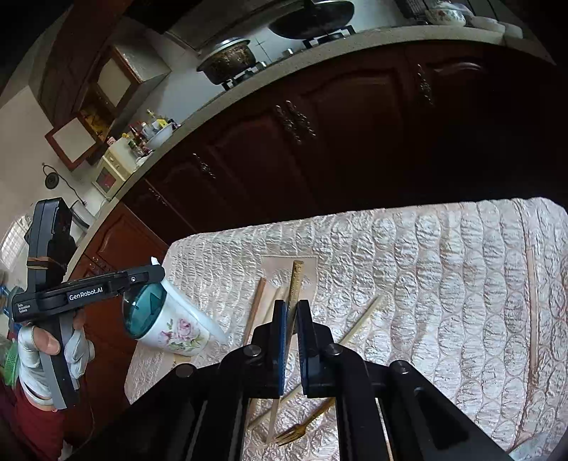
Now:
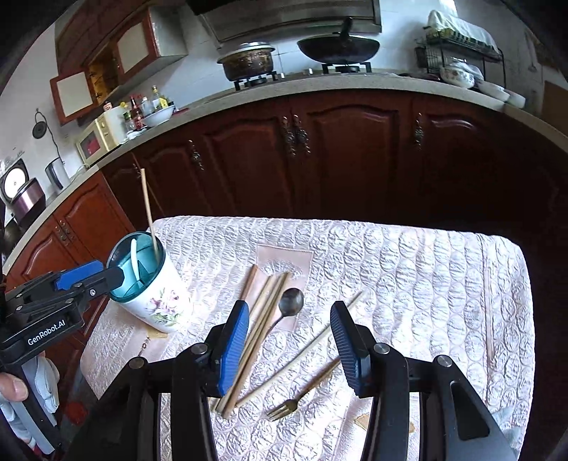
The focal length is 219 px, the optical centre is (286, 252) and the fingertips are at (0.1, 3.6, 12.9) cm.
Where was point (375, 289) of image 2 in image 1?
[393, 293]
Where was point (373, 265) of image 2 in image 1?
[388, 263]
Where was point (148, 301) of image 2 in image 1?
[158, 334]
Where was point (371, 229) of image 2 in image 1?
[379, 218]
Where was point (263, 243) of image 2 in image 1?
[267, 254]
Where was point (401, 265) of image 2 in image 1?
[422, 259]
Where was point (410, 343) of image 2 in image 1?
[436, 359]
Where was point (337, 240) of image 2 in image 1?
[341, 239]
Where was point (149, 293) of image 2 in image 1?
[158, 327]
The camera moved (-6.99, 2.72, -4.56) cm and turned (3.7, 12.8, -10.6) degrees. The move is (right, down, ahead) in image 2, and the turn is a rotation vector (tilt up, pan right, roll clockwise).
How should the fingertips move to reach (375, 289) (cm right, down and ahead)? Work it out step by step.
Same point in image 1: (393, 293)
Lens distortion: large, but it mostly cancels out here
With the camera's turn undone = (393, 293) rotated by (-3.7, -12.8, 10.6) degrees = (329, 318)
Shift in x = 329 − 375 = -46 px
Pixels from centre = 329 − 286 = 43 px
Depth = (focal length × move right − pixels from centre × move ahead) / shift = (219 × (-6.99) − 43 × (-4.56)) / (-46) = (-1530.81 − (-196.08)) / (-46) = -1334.73 / (-46) = 29.0 cm
Right of the camera ≈ 12.6 cm
Down from the camera ≈ 5.3 cm
From the fingertips = (right, down, depth) − fingertips = (12.6, 5.3, 29.0) − (0.1, 3.6, 12.9) = (12.5, 1.7, 16.1) cm
Between the fingers? no
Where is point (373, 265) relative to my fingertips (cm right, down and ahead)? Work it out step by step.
Same point in image 1: (388, 263)
Lens distortion: small
With the camera's turn undone = (388, 263) rotated by (-3.7, -12.8, 10.6) degrees = (329, 289)
Shift in x = 329 − 373 = -44 px
Pixels from centre = 329 − 286 = 43 px
Depth = (focal length × move right − pixels from centre × move ahead) / shift = (219 × (-6.99) − 43 × (-4.56)) / (-44) = (-1530.81 − (-196.08)) / (-44) = -1334.73 / (-44) = 30.3 cm
Right of the camera ≈ 12.8 cm
Down from the camera ≈ 1.9 cm
From the fingertips = (right, down, depth) − fingertips = (12.8, 1.9, 30.3) − (0.1, 3.6, 12.9) = (12.7, -1.7, 17.4) cm
Between the fingers? no
